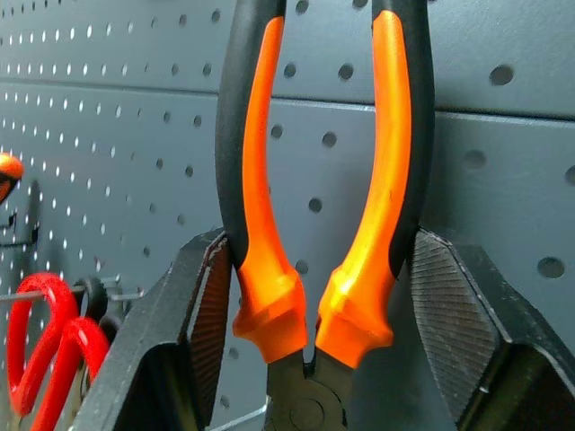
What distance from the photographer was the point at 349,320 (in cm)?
8.2

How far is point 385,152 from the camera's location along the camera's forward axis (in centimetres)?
8.2

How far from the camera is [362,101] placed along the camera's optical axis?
12.9 centimetres

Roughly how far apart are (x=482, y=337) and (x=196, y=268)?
56 mm

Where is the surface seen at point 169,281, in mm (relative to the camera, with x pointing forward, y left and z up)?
(70, 23, -14)

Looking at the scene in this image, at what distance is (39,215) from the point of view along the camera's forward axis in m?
0.271

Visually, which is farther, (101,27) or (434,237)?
(101,27)

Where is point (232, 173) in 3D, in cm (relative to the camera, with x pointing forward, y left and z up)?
(8.1, 1.2, 0.9)

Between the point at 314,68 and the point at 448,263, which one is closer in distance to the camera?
the point at 448,263

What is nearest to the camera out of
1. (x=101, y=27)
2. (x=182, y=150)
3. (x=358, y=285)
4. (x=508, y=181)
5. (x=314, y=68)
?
(x=358, y=285)

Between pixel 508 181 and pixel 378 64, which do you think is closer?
pixel 378 64

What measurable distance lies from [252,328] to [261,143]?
44 mm

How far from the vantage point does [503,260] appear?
10.8 centimetres

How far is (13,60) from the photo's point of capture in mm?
303

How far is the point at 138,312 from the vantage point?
0.065 metres

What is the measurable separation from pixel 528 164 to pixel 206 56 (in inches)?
5.71

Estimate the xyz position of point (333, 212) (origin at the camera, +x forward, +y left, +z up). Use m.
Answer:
(0.135, -0.019, 0.000)

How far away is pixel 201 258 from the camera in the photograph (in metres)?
0.077

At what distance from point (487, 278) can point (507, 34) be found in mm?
81

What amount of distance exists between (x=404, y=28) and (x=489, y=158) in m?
0.054

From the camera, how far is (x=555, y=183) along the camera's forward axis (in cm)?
10.0

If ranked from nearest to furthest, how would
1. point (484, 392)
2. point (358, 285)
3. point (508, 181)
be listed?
1. point (484, 392)
2. point (358, 285)
3. point (508, 181)
